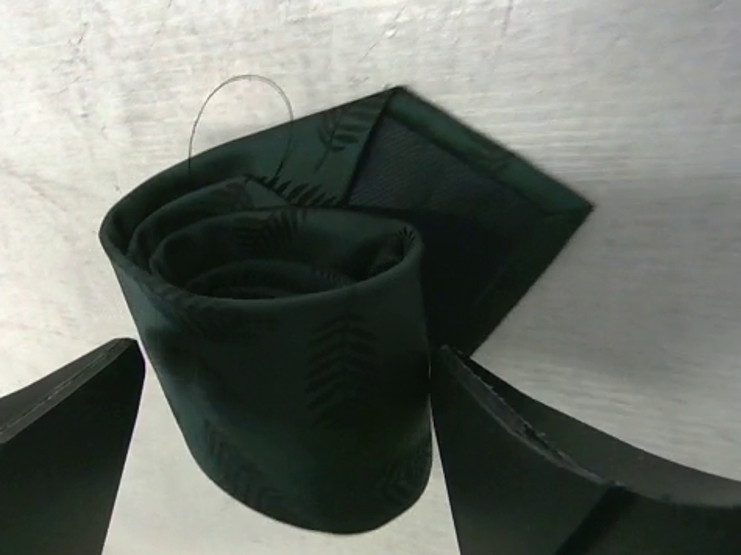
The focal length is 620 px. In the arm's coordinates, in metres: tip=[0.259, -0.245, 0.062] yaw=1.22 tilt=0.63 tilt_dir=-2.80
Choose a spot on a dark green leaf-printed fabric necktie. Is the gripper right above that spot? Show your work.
Dark green leaf-printed fabric necktie: at (295, 264)
Going straight down, the gripper lands at: (283, 358)
Error right in the image ≈ -0.010 m
Error up in the image ≈ 0.013 m
Image right, in the arm's axes = (cos(yaw), sin(yaw)) = (cos(1.22), sin(1.22)) = (0.344, 0.939)
Image up, in the arm's axes = (-sin(yaw), cos(yaw)) = (-0.939, 0.344)
Move = error right × image right + error up × image up = -0.010 × (0.344, 0.939) + 0.013 × (-0.939, 0.344) = (-0.016, -0.005) m
Target = tip + move = (0.259, -0.245) + (-0.016, -0.005) = (0.243, -0.250) m
Length of the move = √((-0.016)² + (-0.005)²) = 0.017 m
Lined up (within 0.02 m)? 0.017 < 0.02, so yes
